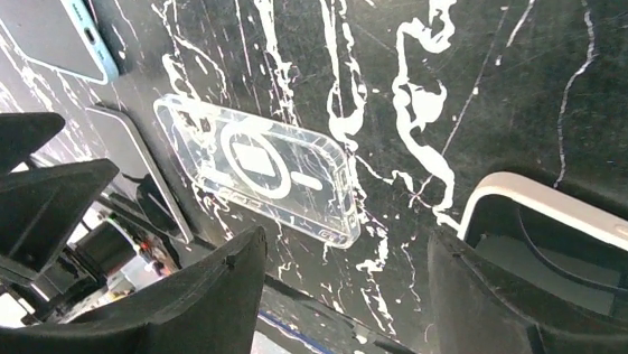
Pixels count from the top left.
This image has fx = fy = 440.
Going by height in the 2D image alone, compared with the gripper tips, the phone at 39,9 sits higher.
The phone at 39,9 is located 0.301 metres from the end effector's fingertips.
